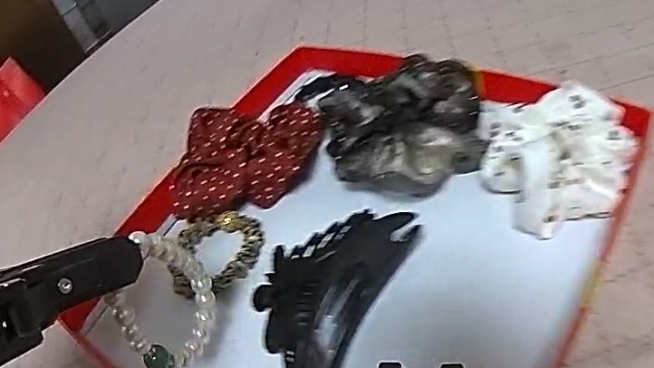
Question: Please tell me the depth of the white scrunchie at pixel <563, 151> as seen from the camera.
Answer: I'd estimate 27.7 centimetres.

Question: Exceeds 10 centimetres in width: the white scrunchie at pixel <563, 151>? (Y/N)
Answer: N.

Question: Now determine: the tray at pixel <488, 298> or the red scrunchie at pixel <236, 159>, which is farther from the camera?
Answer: The red scrunchie is deeper.

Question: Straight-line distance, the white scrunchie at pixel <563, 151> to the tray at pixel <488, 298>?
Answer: Somewhere around 8.6 centimetres.

